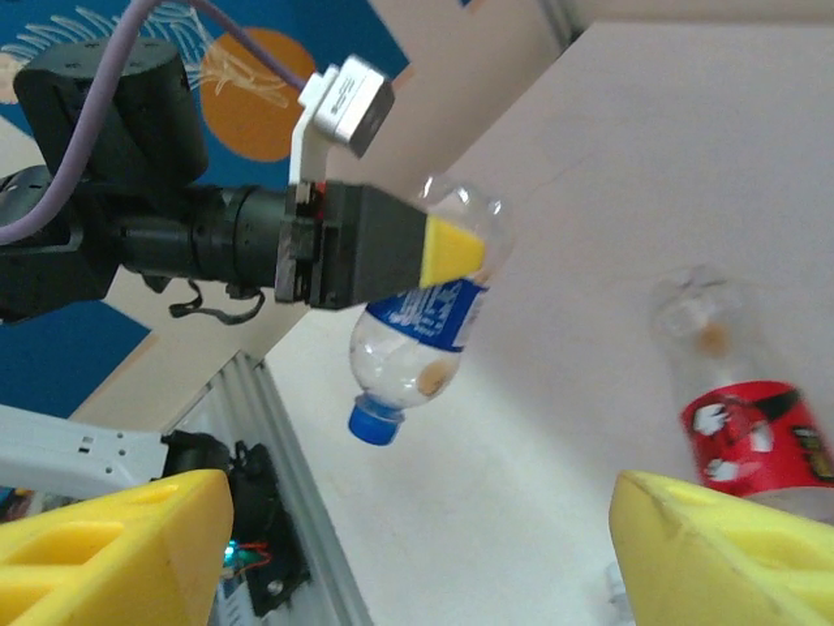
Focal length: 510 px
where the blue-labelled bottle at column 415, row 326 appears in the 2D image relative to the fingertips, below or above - Above.
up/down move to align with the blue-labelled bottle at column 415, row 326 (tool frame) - 6 centimetres down.
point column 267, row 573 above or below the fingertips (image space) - Below.
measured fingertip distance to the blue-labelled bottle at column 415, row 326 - 18 centimetres.
